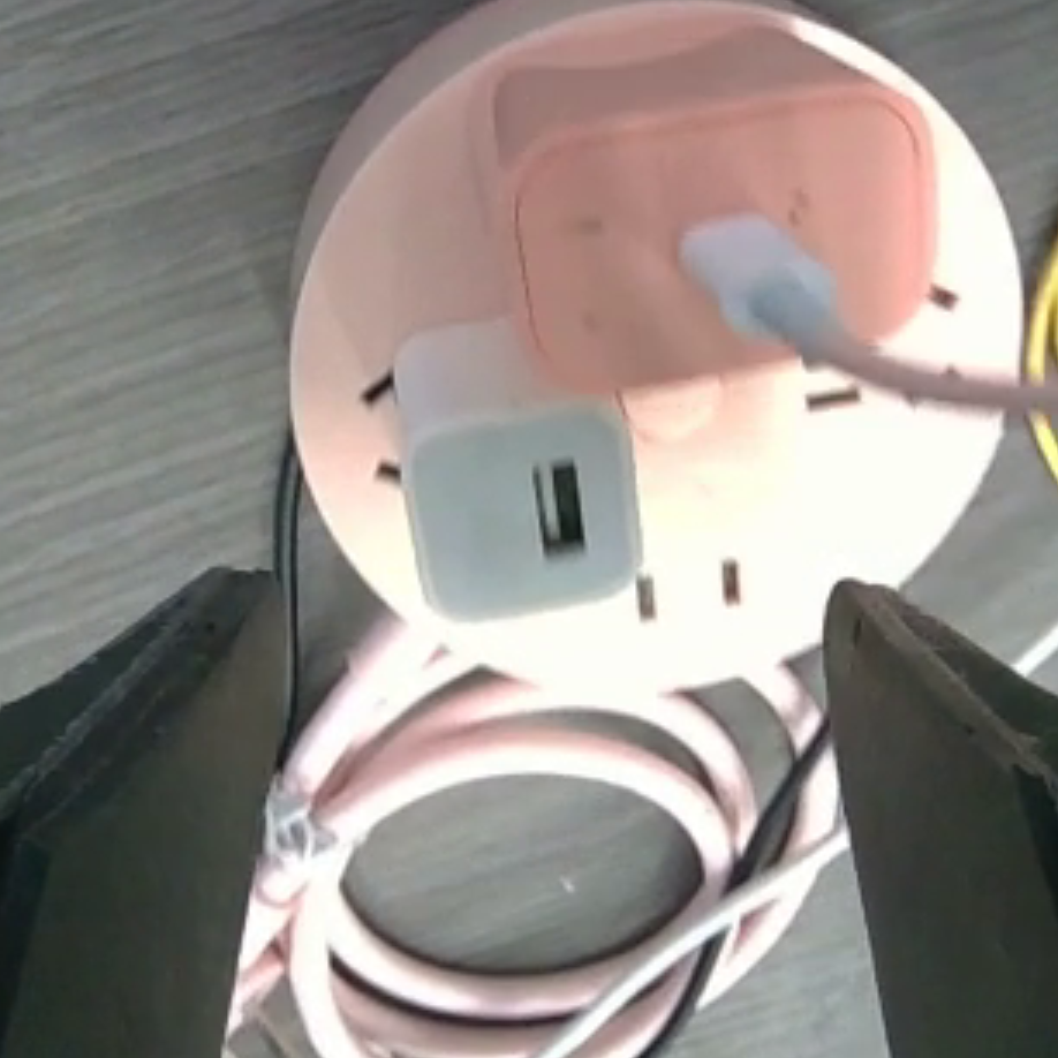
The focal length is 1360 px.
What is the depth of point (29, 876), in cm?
7.8
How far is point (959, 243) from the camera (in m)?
0.18
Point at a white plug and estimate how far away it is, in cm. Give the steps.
Position in the image: (523, 506)
Opposite edges: (497, 323), (535, 611)
Size in the image = sqrt((535 - 497)^2 + (611 - 323)^2) = 290 px
Physical size: about 3.5 cm
Depth = focal length * physical size / size in the image = 1360 * 3.5 / 290 = 16.4 cm
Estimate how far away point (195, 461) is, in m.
0.21
